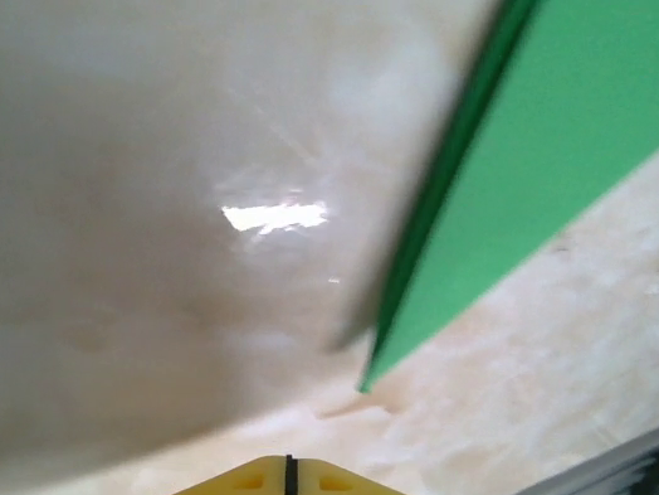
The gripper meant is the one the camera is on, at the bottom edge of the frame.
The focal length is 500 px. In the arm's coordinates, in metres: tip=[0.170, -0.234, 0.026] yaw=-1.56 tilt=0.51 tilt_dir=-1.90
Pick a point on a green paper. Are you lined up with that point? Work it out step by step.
Green paper: at (523, 159)
Where the gripper would land: (257, 424)
Offset right in the image ~ 0.058 m
Offset up in the image ~ 0.048 m
Image right, in the arm's axes = (cos(yaw), sin(yaw)) = (cos(-1.56), sin(-1.56)) = (0.011, -1.000)
Image up, in the arm's axes = (-sin(yaw), cos(yaw)) = (1.000, 0.011)
Move = offset right * image right + offset up * image up = 0.058 * (0.011, -1.000) + 0.048 * (1.000, 0.011) = (0.049, -0.057) m
Target = tip + move = (0.170, -0.234) + (0.049, -0.057) = (0.219, -0.291) m
Length of the move = sqrt(0.049**2 + (-0.057)**2) = 0.075 m
Lined up (within 0.02 m)? 0.075 >= 0.02, so no
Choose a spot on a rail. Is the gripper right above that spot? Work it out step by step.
Rail: at (599, 493)
Where the gripper would land: (257, 424)
Offset right in the image ~ 0.198 m
Offset up in the image ~ -0.159 m
Image right, in the arm's axes = (cos(yaw), sin(yaw)) = (cos(-1.56), sin(-1.56)) = (0.011, -1.000)
Image up, in the arm's axes = (-sin(yaw), cos(yaw)) = (1.000, 0.011)
Move = offset right * image right + offset up * image up = 0.198 * (0.011, -1.000) + (-0.159) * (1.000, 0.011) = (-0.157, -0.200) m
Target = tip + move = (0.170, -0.234) + (-0.157, -0.200) = (0.013, -0.434) m
Length of the move = sqrt((-0.157)**2 + (-0.200)**2) = 0.254 m
Lined up (within 0.02 m)? 0.254 >= 0.02, so no
